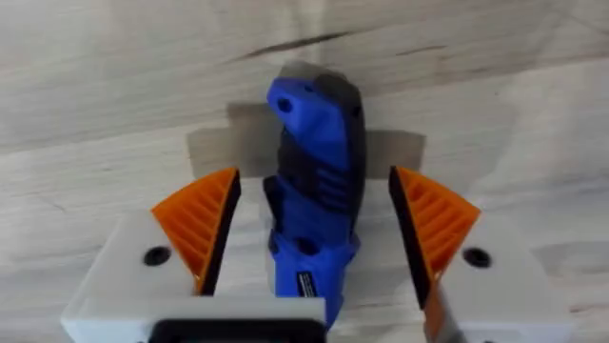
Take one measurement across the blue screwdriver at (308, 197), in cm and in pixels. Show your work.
Physical span: about 5.2 cm
Opposite edges: (267, 196), (361, 200)
Span in the image = sqrt((361 - 267)^2 + (200 - 196)^2) = 94 px
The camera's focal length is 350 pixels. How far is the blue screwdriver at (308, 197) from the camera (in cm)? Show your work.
Distance from the camera = focal length * physical span / span in the image = 350 * 5.2 / 94 = 19.4 cm
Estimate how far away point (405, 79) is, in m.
0.19
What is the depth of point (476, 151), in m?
0.21
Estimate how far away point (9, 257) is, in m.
0.26
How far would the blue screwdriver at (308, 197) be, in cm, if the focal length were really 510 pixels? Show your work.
Distance from the camera = focal length * physical span / span in the image = 510 * 5.2 / 94 = 28.2 cm
